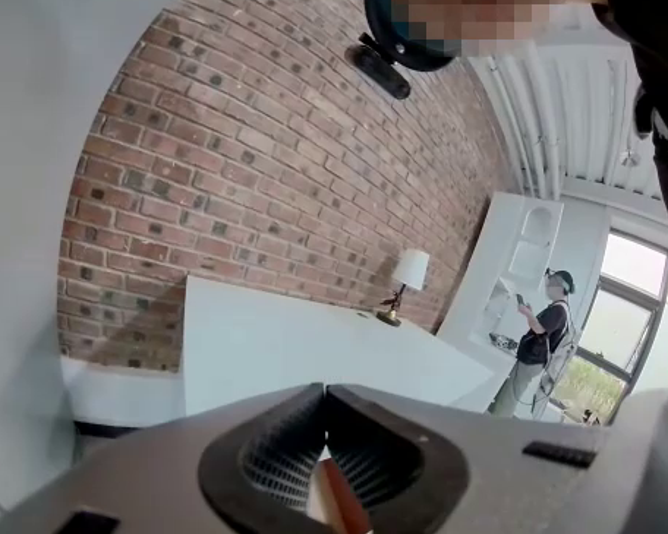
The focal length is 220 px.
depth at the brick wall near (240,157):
60.5 cm
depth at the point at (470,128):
124.5 cm
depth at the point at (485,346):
147.1 cm
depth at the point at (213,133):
53.6 cm
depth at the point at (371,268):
107.5 cm
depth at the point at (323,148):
74.6 cm
